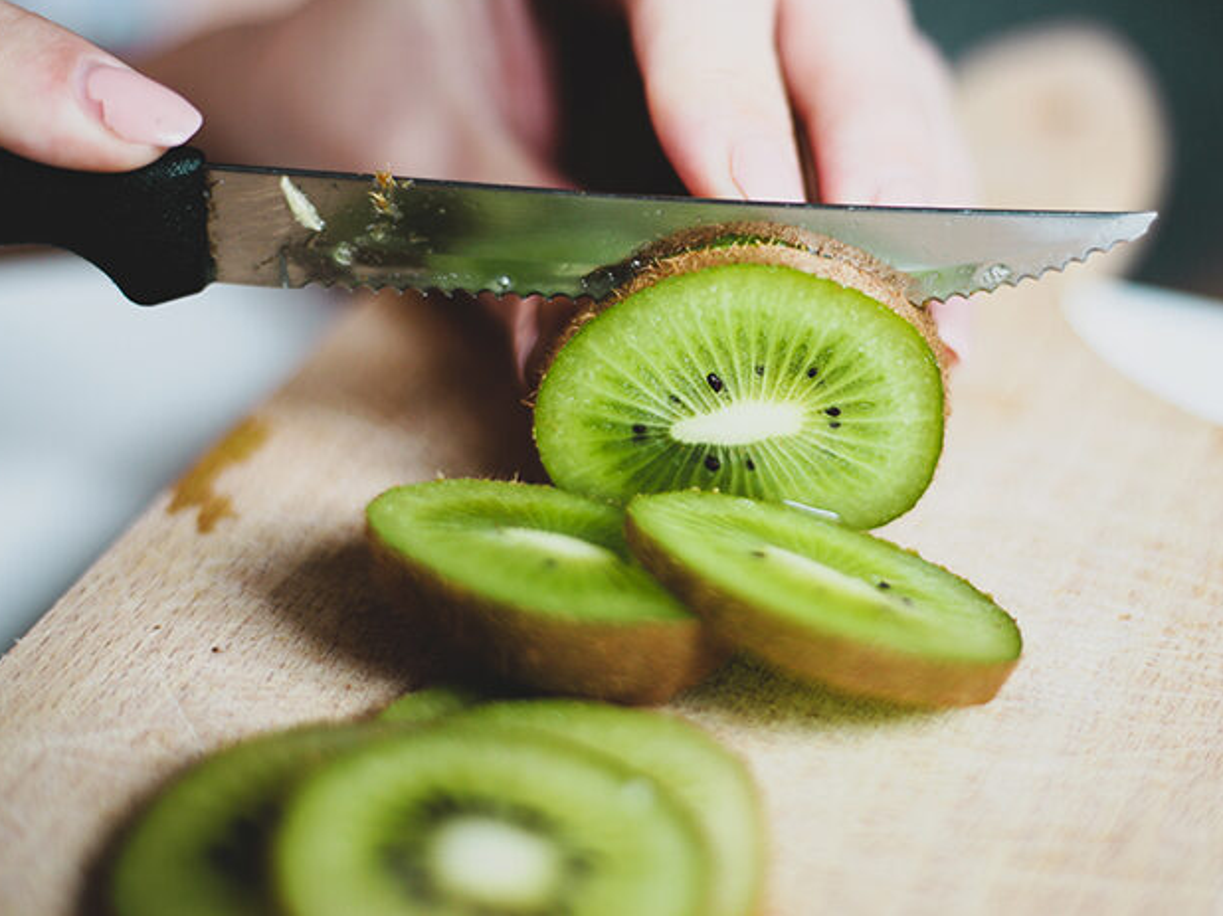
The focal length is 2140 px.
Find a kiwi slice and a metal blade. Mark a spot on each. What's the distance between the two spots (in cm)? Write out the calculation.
Kiwi slice: pixel (749, 386), depth ≈ 25.2 cm
Metal blade: pixel (590, 238), depth ≈ 26.3 cm
Gap across the image ≈ 2.6 cm
Depth gap = 26.3 - 25.2 = 1.1 cm
Distance = sqrt(gap across the image^2 + depth gap^2) = sqrt(2.6^2 + 1.1^2) = 2.8 cm
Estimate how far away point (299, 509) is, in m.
0.278
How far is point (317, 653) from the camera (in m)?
0.248
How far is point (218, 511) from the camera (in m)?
0.275
